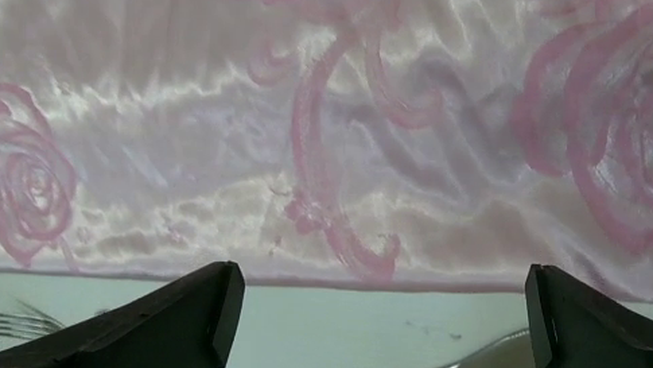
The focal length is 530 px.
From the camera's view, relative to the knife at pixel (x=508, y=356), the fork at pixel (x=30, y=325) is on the left.
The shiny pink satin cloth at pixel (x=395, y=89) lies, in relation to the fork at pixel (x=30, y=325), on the right side of it in the image.
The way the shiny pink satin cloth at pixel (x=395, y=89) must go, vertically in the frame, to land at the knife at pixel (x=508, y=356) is down.
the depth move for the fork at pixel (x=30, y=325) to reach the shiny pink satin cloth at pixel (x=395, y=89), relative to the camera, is closer
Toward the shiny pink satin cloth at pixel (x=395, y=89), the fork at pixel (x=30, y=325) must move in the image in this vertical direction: up.
